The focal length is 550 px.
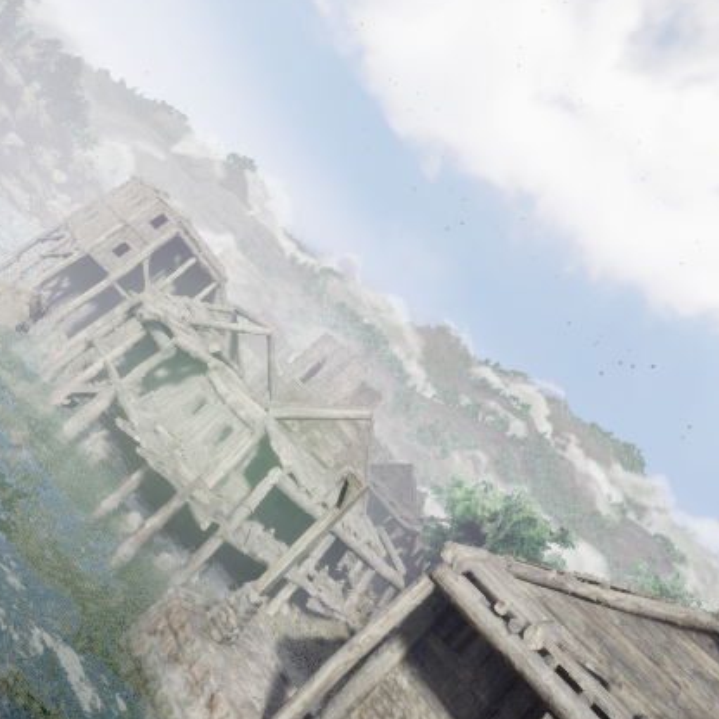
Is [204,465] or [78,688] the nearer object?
[78,688]

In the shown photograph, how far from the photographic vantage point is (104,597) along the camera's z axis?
47.7ft

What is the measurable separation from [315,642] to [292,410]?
8636 mm

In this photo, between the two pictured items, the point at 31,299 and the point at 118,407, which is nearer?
the point at 118,407

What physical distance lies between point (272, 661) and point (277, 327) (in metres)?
63.5

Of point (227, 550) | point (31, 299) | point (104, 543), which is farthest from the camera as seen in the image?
point (31, 299)

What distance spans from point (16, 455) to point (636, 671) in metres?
16.6

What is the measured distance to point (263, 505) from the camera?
22.2 metres

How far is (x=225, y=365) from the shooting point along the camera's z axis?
2417cm

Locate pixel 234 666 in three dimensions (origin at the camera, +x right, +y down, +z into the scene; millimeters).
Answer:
(-2791, 6740, 13445)

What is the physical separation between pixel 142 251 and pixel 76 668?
1060 inches

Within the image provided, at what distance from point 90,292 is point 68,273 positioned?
19.8 ft

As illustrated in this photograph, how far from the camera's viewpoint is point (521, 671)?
11.3 m

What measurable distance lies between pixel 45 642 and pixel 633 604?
12.1 meters

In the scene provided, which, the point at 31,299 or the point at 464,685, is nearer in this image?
the point at 464,685

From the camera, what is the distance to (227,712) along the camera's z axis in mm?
11863

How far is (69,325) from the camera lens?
117ft

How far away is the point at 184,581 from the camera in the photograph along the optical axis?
18015 millimetres

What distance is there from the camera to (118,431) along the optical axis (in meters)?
23.3

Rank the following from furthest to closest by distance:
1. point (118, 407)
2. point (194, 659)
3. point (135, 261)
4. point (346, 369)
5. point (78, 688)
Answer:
point (346, 369)
point (135, 261)
point (118, 407)
point (194, 659)
point (78, 688)

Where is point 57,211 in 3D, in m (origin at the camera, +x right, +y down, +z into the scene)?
(-42.64, -21.37, 77.44)

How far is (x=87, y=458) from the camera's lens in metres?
20.6

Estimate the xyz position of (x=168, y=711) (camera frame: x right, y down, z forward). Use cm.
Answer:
(-383, 696, 1224)
